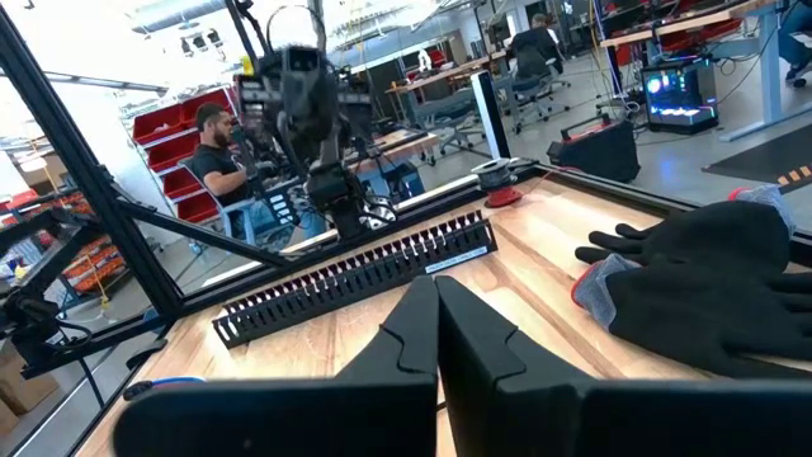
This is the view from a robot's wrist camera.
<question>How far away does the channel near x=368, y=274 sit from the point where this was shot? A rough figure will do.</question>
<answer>0.56 meters</answer>
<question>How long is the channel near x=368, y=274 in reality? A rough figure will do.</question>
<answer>0.40 meters</answer>
